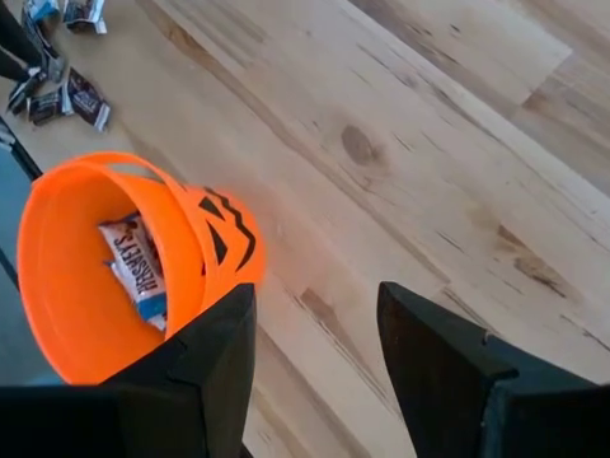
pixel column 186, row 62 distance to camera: 0.33 m
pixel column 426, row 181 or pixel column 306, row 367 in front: pixel column 426, row 181
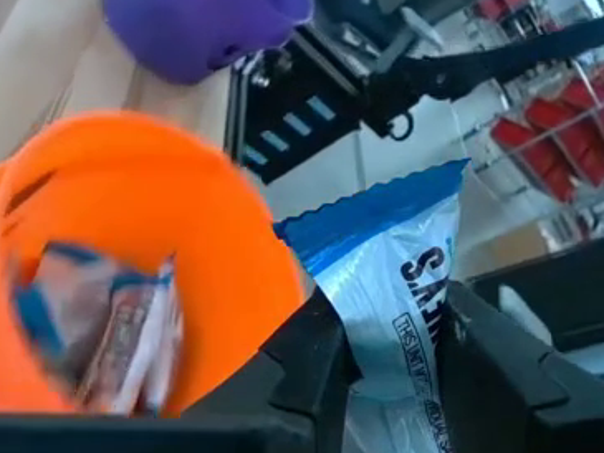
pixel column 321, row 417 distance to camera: 0.07 m
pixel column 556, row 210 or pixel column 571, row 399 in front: pixel column 571, row 399
